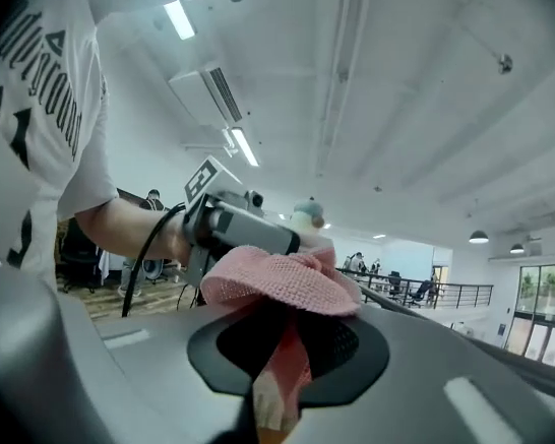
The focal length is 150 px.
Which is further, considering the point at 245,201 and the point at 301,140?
the point at 301,140

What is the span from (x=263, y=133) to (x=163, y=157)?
214.7 cm

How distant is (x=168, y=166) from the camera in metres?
2.826

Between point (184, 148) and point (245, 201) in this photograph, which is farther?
point (184, 148)

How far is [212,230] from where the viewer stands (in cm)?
16.8

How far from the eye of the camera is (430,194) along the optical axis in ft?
10.770

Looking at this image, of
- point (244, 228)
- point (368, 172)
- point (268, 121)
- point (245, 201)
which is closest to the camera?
point (244, 228)

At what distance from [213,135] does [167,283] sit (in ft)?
10.798

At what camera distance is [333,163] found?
3.643 m

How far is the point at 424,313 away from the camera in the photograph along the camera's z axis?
291.0 cm

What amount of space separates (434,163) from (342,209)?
264.5 cm

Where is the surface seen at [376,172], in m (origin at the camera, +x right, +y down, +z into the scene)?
(2.567, -1.309, 3.418)

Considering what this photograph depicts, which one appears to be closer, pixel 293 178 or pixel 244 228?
pixel 244 228

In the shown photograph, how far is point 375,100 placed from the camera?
1.677 m

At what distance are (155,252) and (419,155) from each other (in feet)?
13.363

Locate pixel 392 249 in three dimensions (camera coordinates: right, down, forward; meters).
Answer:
(4.041, 1.003, 4.522)

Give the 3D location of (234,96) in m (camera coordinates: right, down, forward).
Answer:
(-0.789, -2.135, 2.165)

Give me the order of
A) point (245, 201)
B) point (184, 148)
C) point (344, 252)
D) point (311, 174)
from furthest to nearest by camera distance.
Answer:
point (344, 252) → point (311, 174) → point (184, 148) → point (245, 201)

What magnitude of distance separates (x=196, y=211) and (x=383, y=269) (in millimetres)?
5979

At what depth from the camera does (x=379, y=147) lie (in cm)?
260.6

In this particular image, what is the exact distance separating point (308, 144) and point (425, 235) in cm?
448.5

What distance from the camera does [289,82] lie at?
5.890 ft

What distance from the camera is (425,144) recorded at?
1.985 meters
